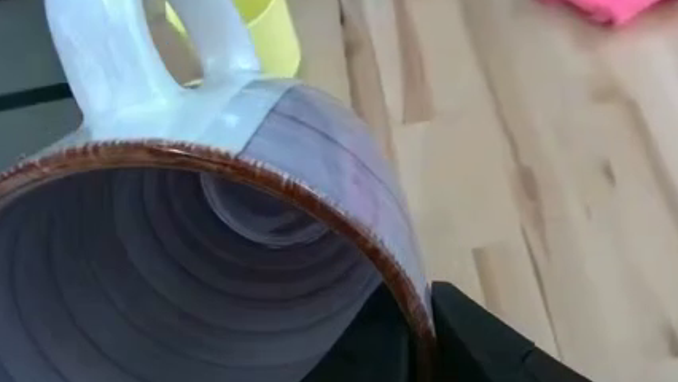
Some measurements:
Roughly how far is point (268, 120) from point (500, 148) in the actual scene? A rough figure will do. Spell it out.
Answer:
Thirty-nine centimetres.
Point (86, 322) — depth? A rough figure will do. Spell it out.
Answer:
Twelve centimetres.
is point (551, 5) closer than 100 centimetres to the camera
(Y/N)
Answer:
Y.
